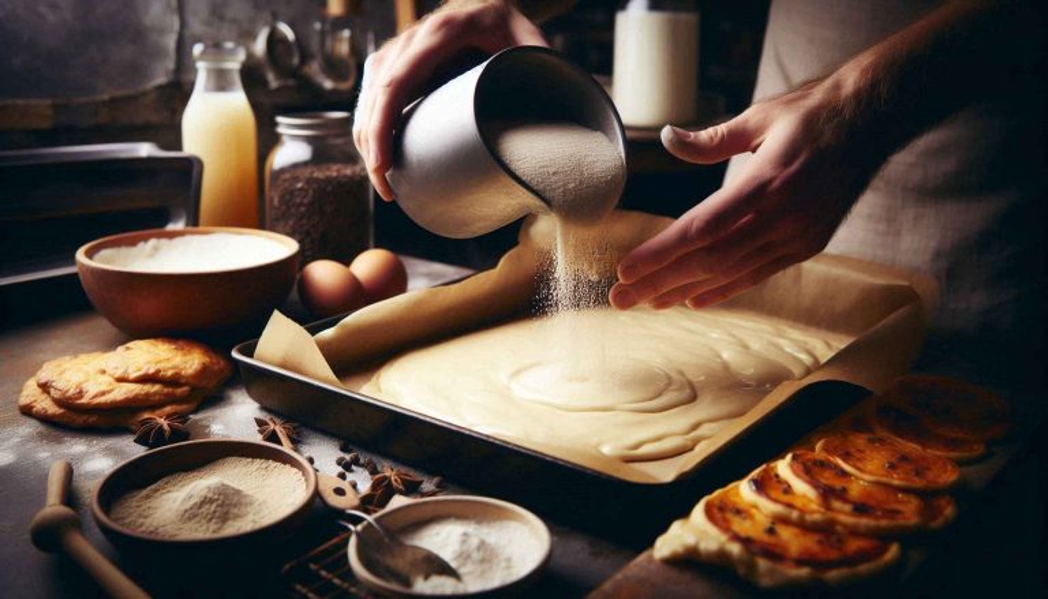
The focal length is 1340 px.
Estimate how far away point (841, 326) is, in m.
1.140
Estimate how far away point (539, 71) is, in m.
0.872
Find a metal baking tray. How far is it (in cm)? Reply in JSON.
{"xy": [532, 464], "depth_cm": 76.7}
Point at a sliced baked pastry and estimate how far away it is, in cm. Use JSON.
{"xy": [770, 546], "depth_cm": 70.8}
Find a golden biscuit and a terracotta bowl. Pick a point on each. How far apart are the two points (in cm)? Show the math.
Golden biscuit: pixel (96, 416), depth ≈ 88.2 cm
Terracotta bowl: pixel (186, 289), depth ≈ 97.6 cm
Gap across the image ≈ 9.1 cm
Depth gap = 97.6 - 88.2 = 9.4 cm
Total distance = √(gap across the image² + depth gap²) = √(9.1² + 9.4²) = 13.1 cm
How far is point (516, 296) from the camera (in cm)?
116.3
